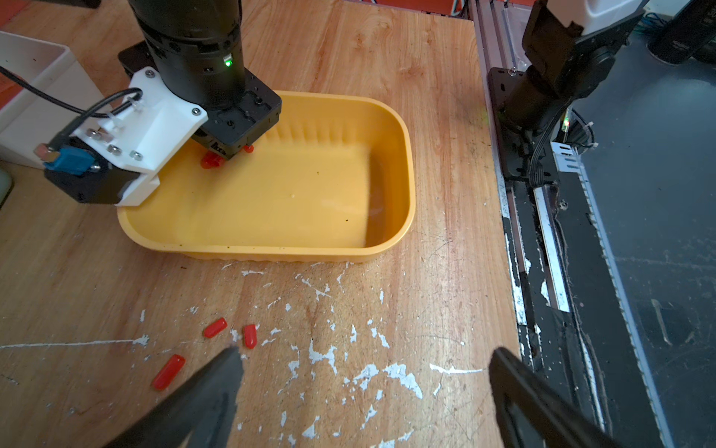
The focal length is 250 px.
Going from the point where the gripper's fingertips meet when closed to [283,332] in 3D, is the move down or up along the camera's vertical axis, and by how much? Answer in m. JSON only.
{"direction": "down", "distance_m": 0.049}

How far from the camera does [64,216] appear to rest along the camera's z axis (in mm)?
255

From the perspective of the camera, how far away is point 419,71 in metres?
0.40

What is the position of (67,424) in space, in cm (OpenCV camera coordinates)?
(-22.5, 14.8, 19.1)

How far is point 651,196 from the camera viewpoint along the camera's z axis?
0.33 m

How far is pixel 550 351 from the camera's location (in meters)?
0.24

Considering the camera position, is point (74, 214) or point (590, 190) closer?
point (74, 214)

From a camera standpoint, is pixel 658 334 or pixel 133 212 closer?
pixel 133 212

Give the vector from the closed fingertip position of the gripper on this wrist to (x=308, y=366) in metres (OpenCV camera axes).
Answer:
(-0.047, 0.073, 0.125)

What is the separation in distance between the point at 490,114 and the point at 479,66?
0.330 ft

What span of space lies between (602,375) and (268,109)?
381 millimetres

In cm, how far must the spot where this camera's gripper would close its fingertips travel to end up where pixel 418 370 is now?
16.2

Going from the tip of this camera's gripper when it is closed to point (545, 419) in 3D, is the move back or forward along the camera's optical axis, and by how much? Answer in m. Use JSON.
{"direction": "back", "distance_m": 0.030}

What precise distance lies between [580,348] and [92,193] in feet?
1.38

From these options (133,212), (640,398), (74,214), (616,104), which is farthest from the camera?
(616,104)

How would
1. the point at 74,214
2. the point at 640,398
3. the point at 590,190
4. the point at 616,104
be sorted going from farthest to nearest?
the point at 616,104
the point at 590,190
the point at 74,214
the point at 640,398

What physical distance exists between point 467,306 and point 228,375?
0.23 meters

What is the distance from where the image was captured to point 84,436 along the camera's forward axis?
0.19 meters

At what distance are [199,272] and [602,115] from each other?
586 millimetres

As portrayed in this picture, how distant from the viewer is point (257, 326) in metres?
0.23

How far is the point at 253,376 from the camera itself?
0.21 meters

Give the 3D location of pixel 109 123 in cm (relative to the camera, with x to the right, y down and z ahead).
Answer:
(-16.3, -5.5, 16.1)

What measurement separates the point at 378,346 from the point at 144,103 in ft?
0.83

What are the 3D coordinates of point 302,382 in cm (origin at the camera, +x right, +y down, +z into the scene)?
(-5.1, 13.3, 21.5)

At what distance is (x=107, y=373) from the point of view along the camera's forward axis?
0.677 ft

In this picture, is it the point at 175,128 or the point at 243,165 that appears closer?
the point at 175,128

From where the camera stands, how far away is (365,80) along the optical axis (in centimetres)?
38.1
